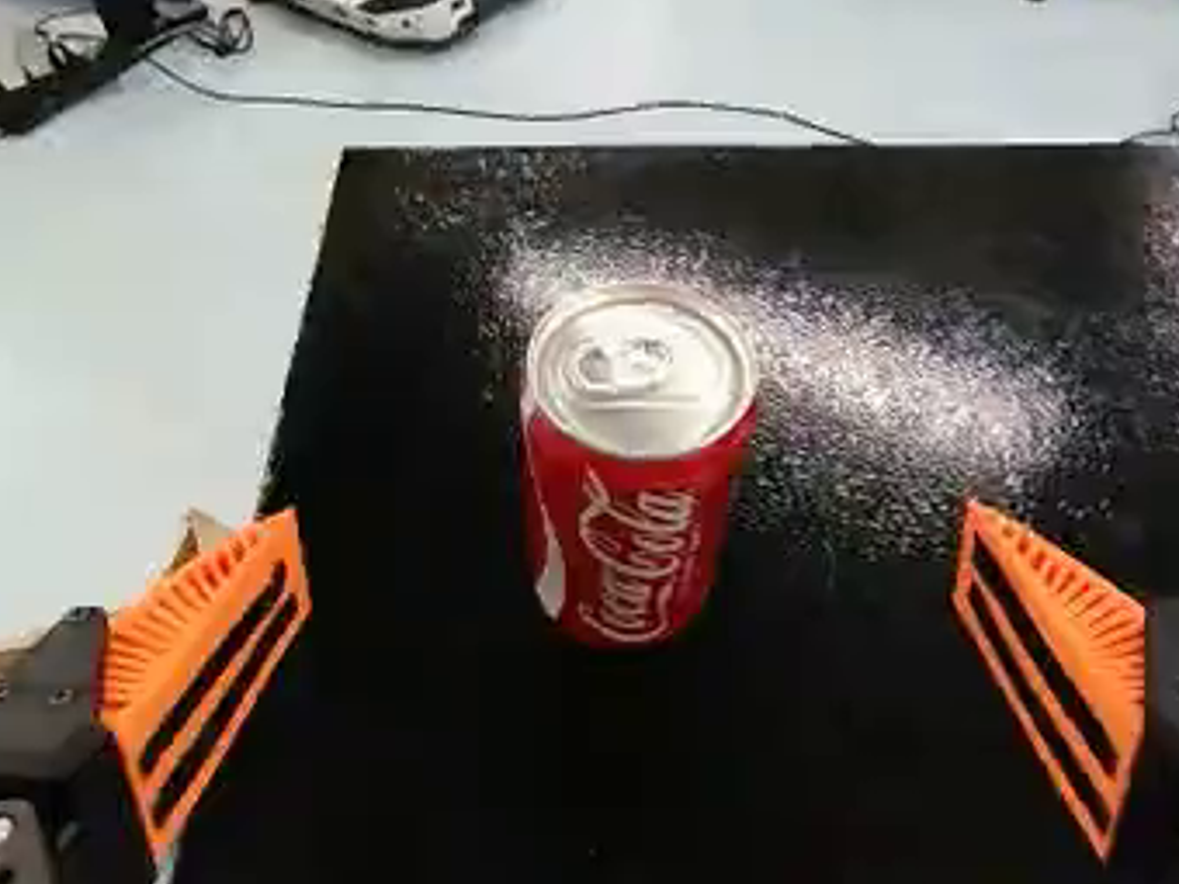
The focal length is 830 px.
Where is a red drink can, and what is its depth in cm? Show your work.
Pixel: (639, 400)
Endpoints: (528, 466), (740, 466)
Apparent size = 740 - 528 = 212 px
Physical size ≈ 5.3 cm
Depth = focal length * physical size / apparent size = 830 * 5.3 / 212 = 20.8 cm
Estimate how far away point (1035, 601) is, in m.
0.15
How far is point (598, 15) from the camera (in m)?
2.20
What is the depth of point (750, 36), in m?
2.17
